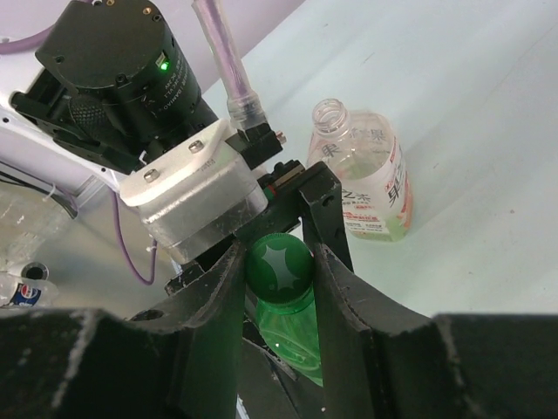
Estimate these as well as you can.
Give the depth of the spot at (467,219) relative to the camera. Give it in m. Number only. 0.404
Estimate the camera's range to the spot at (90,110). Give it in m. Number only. 0.207
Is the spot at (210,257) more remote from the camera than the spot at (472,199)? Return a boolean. False
